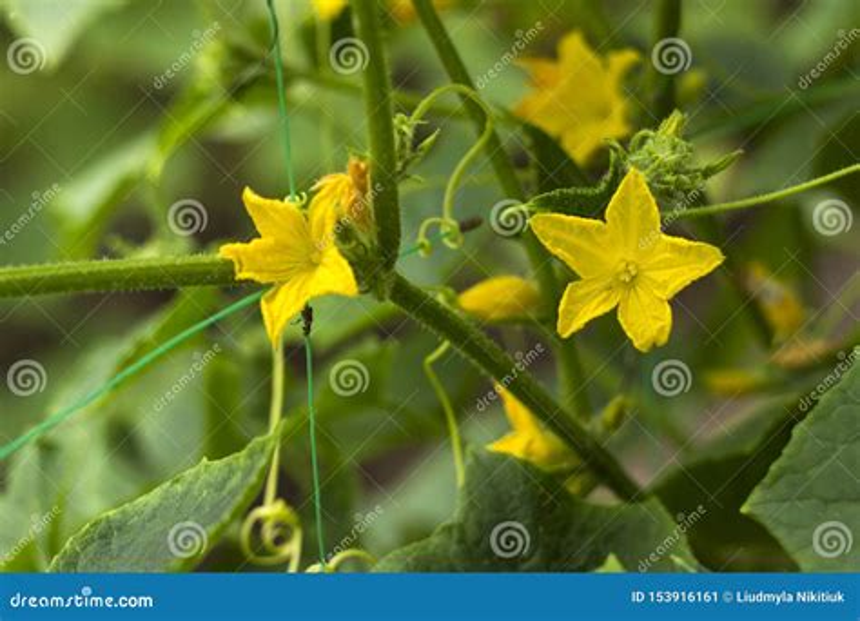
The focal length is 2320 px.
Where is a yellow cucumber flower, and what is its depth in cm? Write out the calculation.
Position in the image: (625, 264)
Opposite edges: (534, 216), (677, 291)
Apparent size = √((677 − 534)² + (291 − 216)²) = 161 px
Physical size ≈ 3.6 cm
Depth = focal length × physical size / apparent size = 2320 × 3.6 / 161 = 51.9 cm
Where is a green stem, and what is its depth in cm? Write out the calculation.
Position in the image: (512, 382)
Opposite edges: (394, 278), (639, 492)
Apparent size = √((639 − 394)² + (492 − 278)²) = 325 px
Physical size ≈ 7.5 cm
Depth = focal length × physical size / apparent size = 2320 × 7.5 / 325 = 53.5 cm
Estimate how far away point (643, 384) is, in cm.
66.8
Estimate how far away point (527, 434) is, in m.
0.565
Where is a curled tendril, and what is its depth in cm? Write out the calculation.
Position in the image: (458, 171)
Opposite edges: (427, 255), (463, 86)
Apparent size = √((463 − 427)² + (255 − 86)²) = 173 px
Physical size ≈ 4.2 cm
Depth = focal length × physical size / apparent size = 2320 × 4.2 / 173 = 56.3 cm
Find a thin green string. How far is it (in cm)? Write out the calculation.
Position in the image: (314, 453)
Opposite edges: (307, 336), (322, 565)
Apparent size = √((322 − 307)² + (565 − 336)²) = 229 px
Physical size ≈ 5.4 cm
Depth = focal length × physical size / apparent size = 2320 × 5.4 / 229 = 54.7 cm
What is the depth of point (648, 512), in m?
0.533
